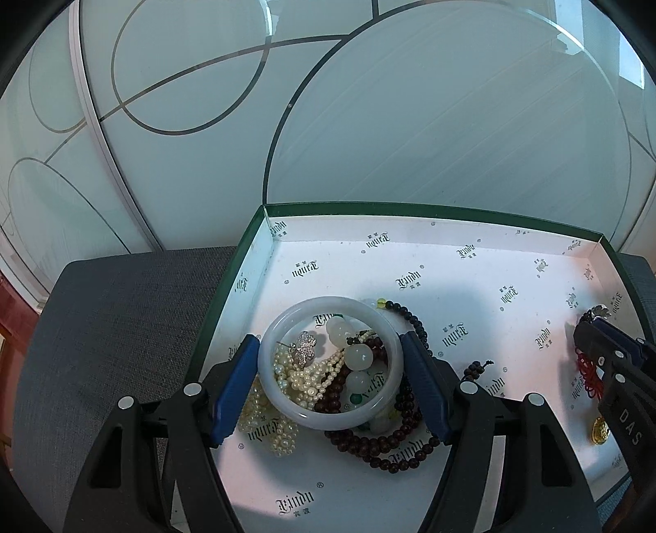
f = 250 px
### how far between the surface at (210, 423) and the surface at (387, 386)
Approximately 7.4 cm.

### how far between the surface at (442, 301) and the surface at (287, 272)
Approximately 10.8 cm.

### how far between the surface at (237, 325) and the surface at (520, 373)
Approximately 17.5 cm.

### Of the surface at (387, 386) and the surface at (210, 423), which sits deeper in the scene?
The surface at (387, 386).

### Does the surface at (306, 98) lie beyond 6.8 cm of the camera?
yes

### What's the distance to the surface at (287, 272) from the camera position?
Depth: 17.7 cm.

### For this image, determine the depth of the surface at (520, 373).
11.1 cm or so.

